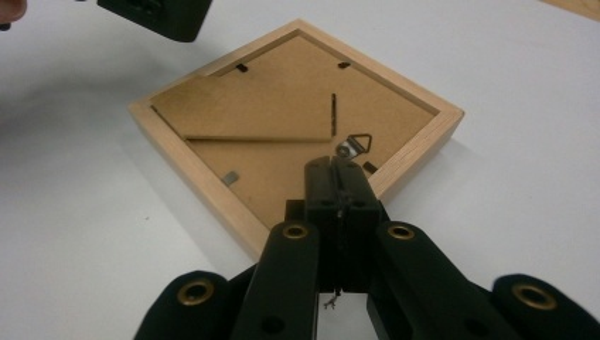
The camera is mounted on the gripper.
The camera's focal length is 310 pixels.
<question>Can you tell how far pixel (160, 65) is from the camera? A rough figure will do. Write numbers in words.</question>
<answer>Eight inches</answer>
<question>Which sits further from the lens, pixel (563, 186) or pixel (334, 227)?</question>
<answer>Pixel (563, 186)</answer>
<question>How far from the camera would you say pixel (442, 206) is? A rough figure will do. Write numbers in words.</question>
<answer>Six inches</answer>
<question>Can you tell if pixel (443, 157) is closer to the camera than pixel (317, 238)? True or false?</question>
<answer>False</answer>
<question>How far away does pixel (50, 139) sit from the point where this was shot? A rough figure will do. Write numbers in words.</question>
<answer>Seven inches</answer>
